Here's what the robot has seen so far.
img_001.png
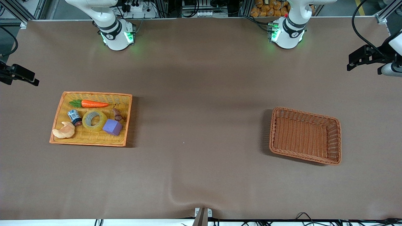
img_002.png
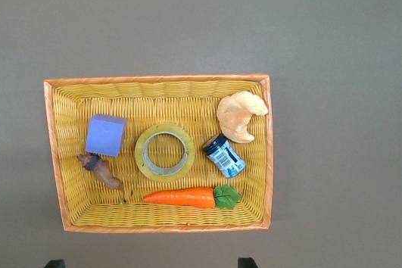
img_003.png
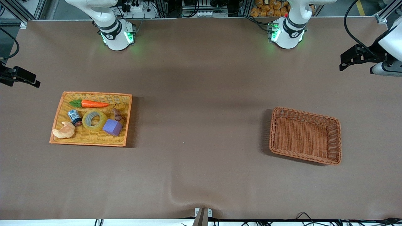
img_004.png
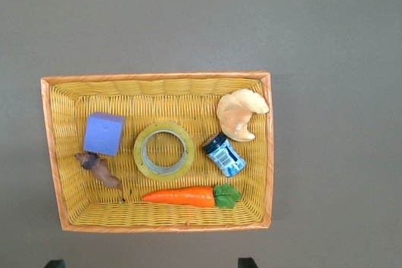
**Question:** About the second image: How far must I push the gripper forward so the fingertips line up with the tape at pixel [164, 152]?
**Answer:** Close to 430mm.

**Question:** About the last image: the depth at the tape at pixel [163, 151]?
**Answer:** About 582mm.

